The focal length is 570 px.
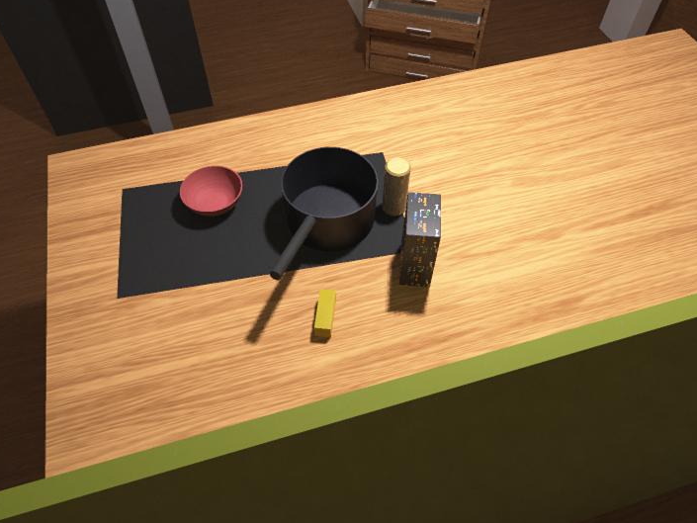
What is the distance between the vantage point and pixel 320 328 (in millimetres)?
1073

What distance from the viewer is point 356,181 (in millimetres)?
1286

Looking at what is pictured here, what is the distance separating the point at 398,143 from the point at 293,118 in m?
0.282

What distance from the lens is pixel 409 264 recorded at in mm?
1103

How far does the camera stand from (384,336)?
1099mm

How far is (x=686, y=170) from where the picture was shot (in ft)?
4.440

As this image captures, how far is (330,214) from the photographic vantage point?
4.160ft

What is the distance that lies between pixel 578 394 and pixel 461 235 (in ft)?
2.258

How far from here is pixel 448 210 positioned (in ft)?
4.206

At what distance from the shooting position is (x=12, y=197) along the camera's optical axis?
8.244ft

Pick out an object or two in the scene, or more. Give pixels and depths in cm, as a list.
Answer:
- block (325, 312): 109.1 cm
- bowl (212, 190): 130.6 cm
- box (420, 238): 103.5 cm
- can (395, 186): 118.7 cm

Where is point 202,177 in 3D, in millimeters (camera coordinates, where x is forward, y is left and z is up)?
(1294, 333, 191)

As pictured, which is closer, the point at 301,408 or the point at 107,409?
the point at 301,408

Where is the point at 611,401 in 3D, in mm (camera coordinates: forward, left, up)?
(643, -291, -155)

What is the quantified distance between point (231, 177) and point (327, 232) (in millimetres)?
291

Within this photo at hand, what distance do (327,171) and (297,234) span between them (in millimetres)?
262

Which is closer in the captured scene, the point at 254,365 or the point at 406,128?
the point at 254,365

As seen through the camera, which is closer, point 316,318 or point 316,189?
point 316,318
